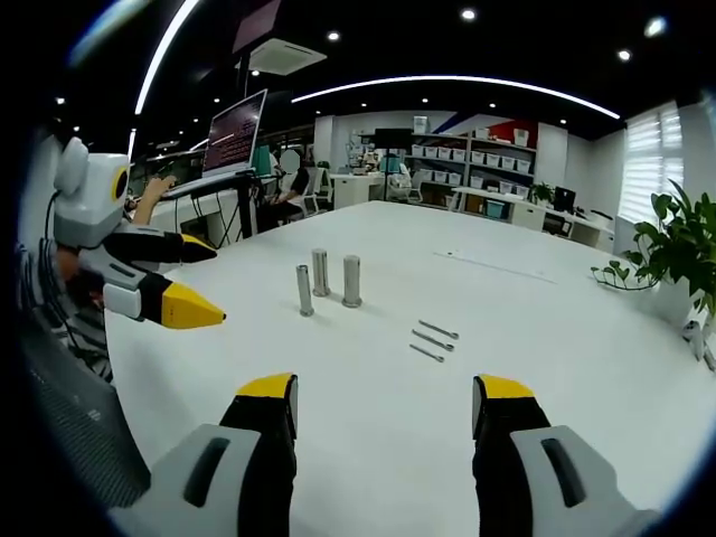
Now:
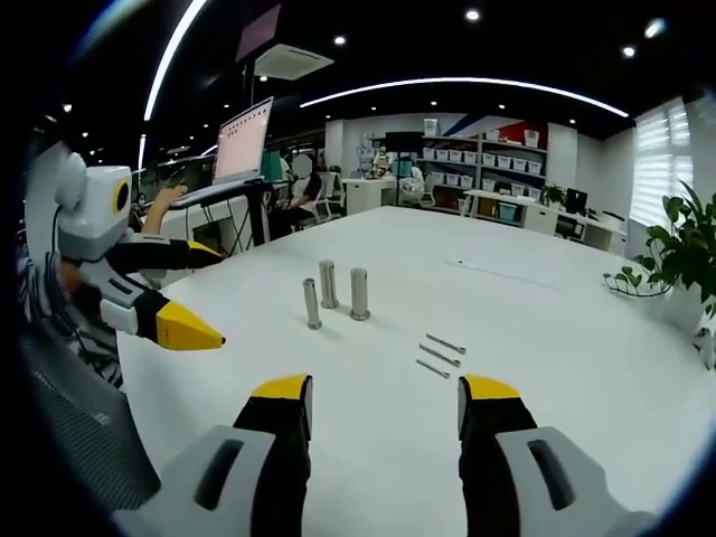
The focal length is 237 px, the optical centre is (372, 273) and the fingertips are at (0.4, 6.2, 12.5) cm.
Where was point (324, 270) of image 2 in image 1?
[317, 258]
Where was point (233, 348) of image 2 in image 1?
[225, 337]
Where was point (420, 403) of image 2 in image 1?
[414, 387]
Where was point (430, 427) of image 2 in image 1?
[426, 411]
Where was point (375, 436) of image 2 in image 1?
[370, 422]
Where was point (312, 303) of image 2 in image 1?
[305, 290]
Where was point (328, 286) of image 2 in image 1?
[320, 274]
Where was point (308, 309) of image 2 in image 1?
[300, 296]
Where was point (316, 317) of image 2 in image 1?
[308, 304]
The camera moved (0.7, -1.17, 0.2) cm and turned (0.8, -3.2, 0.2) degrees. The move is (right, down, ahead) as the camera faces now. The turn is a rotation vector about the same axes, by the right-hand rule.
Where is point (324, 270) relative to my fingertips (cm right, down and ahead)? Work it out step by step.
Match in image 1: (317, 258)
Lens distortion: small
Without the rotation = (317, 258) rotated by (-0.8, 3.2, -0.2) degrees = (331, 262)
Shift in y = 262 - 270 = -8 px, too small to triangulate
Estimated depth ~ 30.7 cm
Right of the camera = (x - centre x) * depth / focal length = (324 - 372) * 30.7 / 237 = -6.2 cm
Down from the camera = (y - centre y) * depth / focal length = (270 - 273) * 30.7 / 237 = -0.4 cm
Offset = (right, down, depth) - fingertips = (-6.2, -0.4, 30.7) - (0.4, 6.2, 12.5) = (-6.6, -6.6, 18.2) cm
Would closing now pinch that exact spot? no
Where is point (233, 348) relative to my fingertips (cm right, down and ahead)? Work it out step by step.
Match in image 1: (225, 337)
Lens distortion: too large to triangulate
Estimated depth ~ 23.5 cm
Right of the camera ~ -16.5 cm
Down from the camera ~ 8.8 cm
Offset = (right, down, depth) - fingertips = (-16.5, 8.8, 23.5) - (0.4, 6.2, 12.5) = (-16.9, 2.6, 11.0) cm
Would closing now pinch that exact spot? no
